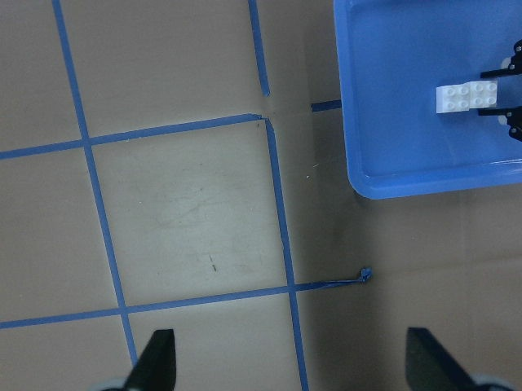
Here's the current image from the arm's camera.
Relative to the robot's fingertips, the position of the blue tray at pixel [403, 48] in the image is higher.
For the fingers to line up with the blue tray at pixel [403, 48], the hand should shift 6.3 inches to the right.
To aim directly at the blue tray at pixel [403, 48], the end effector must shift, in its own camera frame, up.
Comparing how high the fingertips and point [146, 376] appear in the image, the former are higher.
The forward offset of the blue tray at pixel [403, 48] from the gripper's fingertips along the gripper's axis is 13.0 inches.
